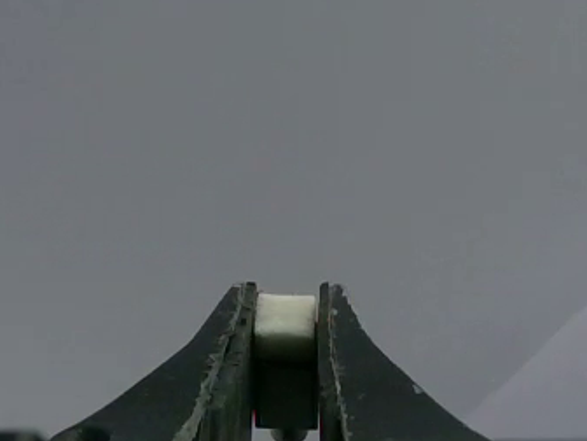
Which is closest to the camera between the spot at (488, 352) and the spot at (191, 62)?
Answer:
spot at (191, 62)
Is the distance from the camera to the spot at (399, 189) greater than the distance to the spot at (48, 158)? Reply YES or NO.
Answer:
YES
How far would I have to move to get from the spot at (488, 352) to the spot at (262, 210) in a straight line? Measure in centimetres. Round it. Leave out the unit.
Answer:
41
